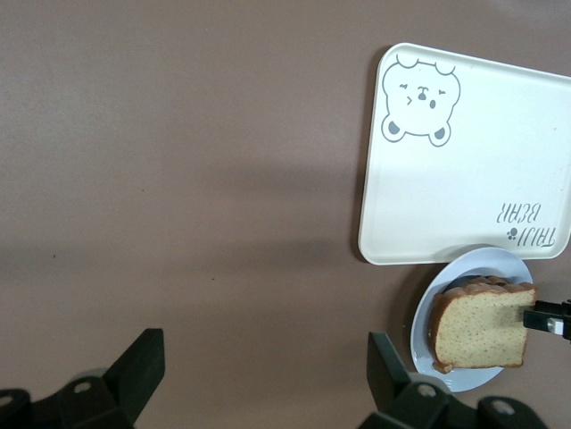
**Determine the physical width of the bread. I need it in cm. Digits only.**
12.6

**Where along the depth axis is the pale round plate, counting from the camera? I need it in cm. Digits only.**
48.1

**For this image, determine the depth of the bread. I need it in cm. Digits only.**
44.5

